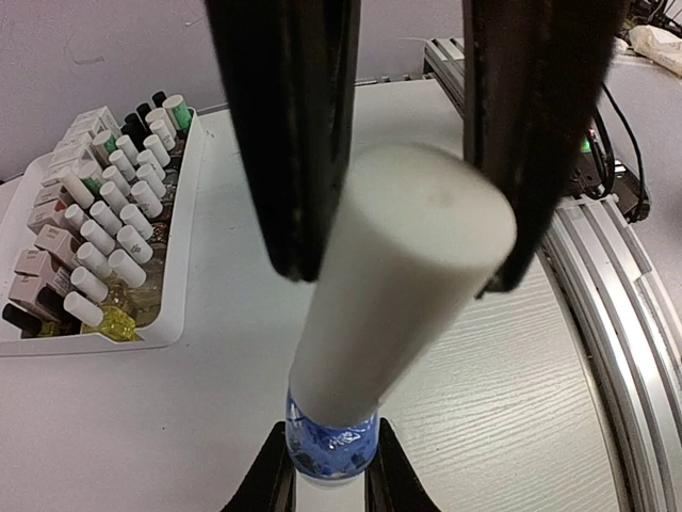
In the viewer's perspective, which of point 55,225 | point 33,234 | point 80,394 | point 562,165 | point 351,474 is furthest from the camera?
point 33,234

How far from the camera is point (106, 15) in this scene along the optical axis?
1.029 ft

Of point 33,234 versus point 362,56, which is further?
point 362,56

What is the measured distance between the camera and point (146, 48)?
0.37 metres

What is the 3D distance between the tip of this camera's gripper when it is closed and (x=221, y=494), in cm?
16.7

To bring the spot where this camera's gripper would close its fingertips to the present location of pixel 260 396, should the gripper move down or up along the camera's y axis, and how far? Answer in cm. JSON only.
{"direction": "down", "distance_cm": 4.8}

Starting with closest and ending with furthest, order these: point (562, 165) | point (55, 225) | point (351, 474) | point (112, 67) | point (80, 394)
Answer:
1. point (562, 165)
2. point (351, 474)
3. point (80, 394)
4. point (55, 225)
5. point (112, 67)

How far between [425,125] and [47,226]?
1.268 ft

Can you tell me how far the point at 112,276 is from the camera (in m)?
0.25

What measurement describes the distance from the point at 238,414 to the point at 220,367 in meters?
0.04

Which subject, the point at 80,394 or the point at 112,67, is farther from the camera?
the point at 112,67

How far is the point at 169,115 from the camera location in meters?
0.33

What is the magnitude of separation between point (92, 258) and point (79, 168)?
0.12 metres

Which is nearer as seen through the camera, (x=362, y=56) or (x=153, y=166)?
(x=153, y=166)

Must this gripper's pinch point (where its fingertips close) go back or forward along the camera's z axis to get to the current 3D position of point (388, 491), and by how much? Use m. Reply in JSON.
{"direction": "back", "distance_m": 0.034}

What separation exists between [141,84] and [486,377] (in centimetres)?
50.4

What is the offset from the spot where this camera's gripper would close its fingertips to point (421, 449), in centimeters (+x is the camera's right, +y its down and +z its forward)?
(5.8, 7.5, 11.1)

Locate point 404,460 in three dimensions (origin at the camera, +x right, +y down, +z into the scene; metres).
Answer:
(0.016, 0.045, 0.068)

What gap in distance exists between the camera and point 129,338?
0.815 feet

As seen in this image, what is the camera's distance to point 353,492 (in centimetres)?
6.1

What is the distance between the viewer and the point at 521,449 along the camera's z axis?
0.19 meters

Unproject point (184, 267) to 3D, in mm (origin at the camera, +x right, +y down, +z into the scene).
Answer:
(-122, 15, 288)

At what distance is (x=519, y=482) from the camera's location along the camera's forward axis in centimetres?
18.1

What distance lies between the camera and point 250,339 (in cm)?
25.7

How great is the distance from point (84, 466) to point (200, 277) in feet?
0.62

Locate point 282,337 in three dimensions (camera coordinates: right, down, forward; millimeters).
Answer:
(-35, 64, 256)

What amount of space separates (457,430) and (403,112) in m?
0.33
